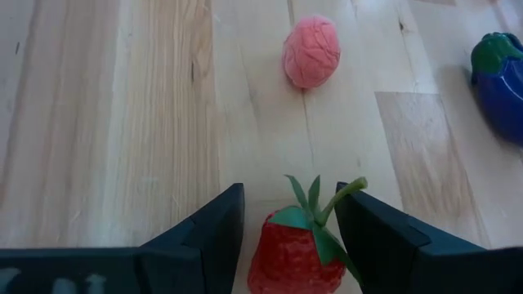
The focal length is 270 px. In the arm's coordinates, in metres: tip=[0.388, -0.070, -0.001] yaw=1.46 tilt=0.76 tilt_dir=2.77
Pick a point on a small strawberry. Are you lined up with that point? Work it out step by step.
Small strawberry: pixel (300, 260)
Going straight down, the gripper lands at: (283, 198)
Error right in the picture: about -0.003 m
Error up in the picture: about -0.025 m
Picture right, in the arm's axes = (cos(yaw), sin(yaw)) = (cos(1.46), sin(1.46)) = (0.111, 0.994)
Picture up, in the arm's axes = (-sin(yaw), cos(yaw)) = (-0.994, 0.111)
Move = error right * picture right + error up * picture up = -0.003 * (0.111, 0.994) + (-0.025) * (-0.994, 0.111) = (0.025, -0.006) m
Target = tip + move = (0.388, -0.070) + (0.025, -0.006) = (0.413, -0.076) m
Distance to move = sqrt(0.025^2 + (-0.006)^2) = 0.026 m
Lined up (within 0.02 m)? 0.026 >= 0.02, so no
